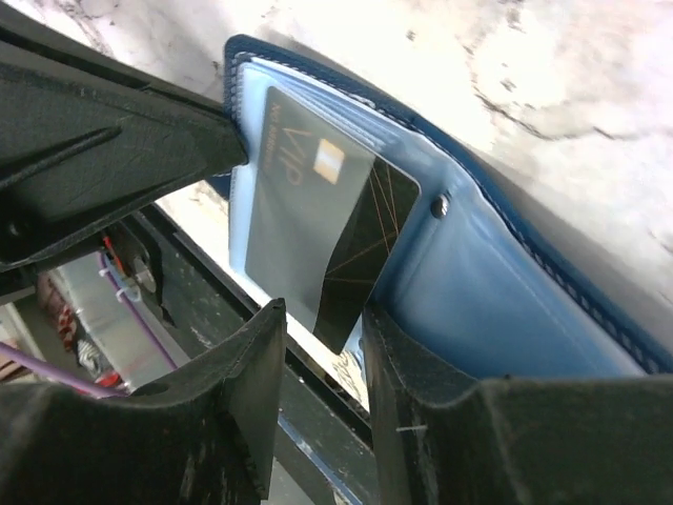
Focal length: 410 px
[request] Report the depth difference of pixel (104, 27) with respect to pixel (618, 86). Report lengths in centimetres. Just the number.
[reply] 13.1
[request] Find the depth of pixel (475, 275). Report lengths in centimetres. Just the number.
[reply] 10.5
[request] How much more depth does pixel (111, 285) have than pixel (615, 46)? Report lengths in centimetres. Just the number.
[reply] 36.5
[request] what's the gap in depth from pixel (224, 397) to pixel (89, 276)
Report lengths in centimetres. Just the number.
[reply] 47.5
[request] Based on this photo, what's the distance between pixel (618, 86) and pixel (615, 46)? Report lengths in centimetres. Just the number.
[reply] 0.7
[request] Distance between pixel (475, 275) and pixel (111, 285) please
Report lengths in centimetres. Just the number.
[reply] 43.4
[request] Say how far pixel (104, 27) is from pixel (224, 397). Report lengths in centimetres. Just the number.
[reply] 21.6
